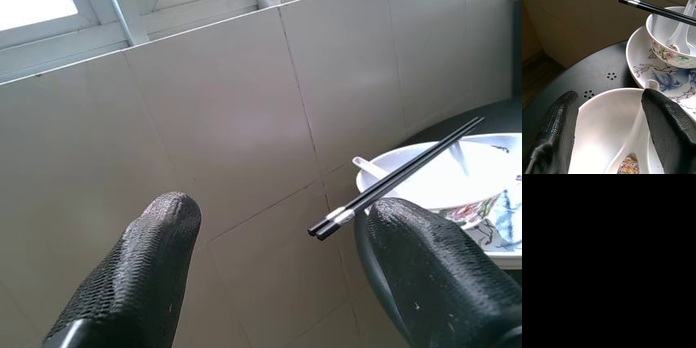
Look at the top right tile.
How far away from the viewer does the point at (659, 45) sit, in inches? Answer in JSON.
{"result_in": 8.2}

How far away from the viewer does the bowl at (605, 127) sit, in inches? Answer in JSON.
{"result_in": 6.5}

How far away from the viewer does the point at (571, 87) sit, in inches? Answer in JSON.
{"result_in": 8.9}

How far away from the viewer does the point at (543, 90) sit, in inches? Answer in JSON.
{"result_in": 8.7}

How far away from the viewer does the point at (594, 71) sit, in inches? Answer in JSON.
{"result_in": 9.7}

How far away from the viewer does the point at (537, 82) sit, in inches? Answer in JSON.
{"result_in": 39.3}

